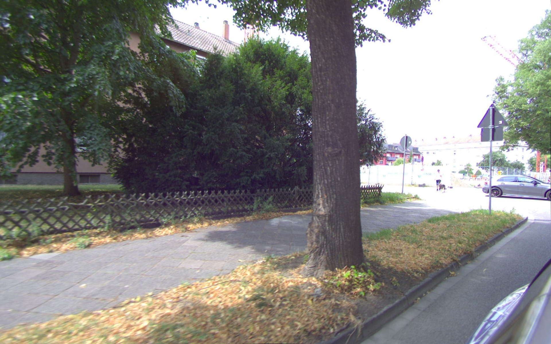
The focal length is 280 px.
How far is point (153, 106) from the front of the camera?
30.4 feet

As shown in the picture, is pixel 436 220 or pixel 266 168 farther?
pixel 266 168

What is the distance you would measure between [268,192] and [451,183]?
24.9 m

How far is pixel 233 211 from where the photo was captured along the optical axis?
278 inches

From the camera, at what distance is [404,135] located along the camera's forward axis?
14283mm

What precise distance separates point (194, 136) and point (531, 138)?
119ft

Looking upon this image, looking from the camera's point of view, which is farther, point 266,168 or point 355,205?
point 355,205

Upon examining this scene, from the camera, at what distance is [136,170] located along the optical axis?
9.63 meters

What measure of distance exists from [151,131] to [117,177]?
7.61 feet

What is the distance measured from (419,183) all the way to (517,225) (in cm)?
2161

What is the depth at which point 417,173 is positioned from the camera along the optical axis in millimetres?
28554

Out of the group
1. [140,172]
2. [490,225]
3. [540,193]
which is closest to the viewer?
[490,225]

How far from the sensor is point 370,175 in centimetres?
3123

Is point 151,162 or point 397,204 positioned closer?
point 151,162

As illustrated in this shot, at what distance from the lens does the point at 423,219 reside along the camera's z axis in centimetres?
754

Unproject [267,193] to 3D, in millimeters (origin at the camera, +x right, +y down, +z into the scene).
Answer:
(-126, 643, 7810)

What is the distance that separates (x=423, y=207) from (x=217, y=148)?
7724 millimetres

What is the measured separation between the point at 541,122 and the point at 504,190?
2034cm

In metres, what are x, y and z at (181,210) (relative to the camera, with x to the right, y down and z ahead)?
(-2.27, 1.02, 7.17)

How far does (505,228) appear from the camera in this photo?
22.8 feet

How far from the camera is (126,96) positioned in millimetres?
10412

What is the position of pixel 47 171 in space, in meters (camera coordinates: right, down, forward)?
(-11.54, 0.12, 14.64)

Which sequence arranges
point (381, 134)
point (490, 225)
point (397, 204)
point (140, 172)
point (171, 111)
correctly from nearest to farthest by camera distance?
point (490, 225) → point (171, 111) → point (140, 172) → point (397, 204) → point (381, 134)
